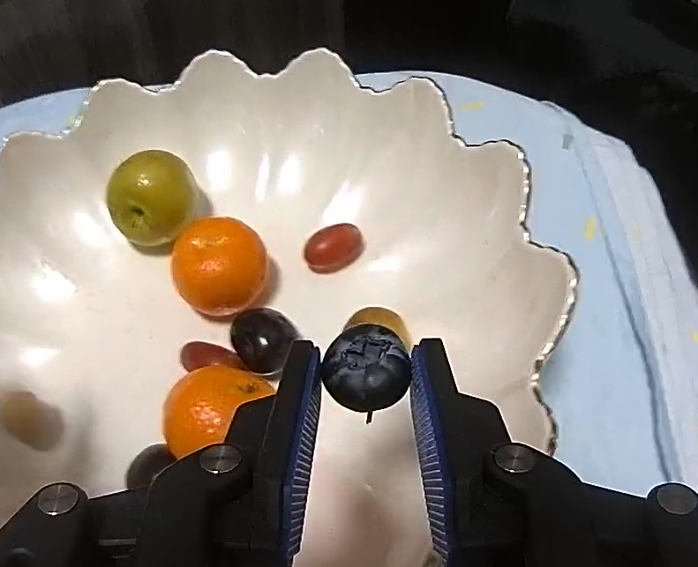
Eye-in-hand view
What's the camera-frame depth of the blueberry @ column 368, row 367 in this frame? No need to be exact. Approximately 112 mm.
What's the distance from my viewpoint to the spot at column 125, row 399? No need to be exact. Approximately 224 mm.
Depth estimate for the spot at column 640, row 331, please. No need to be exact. Approximately 221 mm.
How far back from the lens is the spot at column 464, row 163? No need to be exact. Approximately 226 mm.
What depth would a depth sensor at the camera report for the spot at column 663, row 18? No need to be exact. Approximately 275 mm.
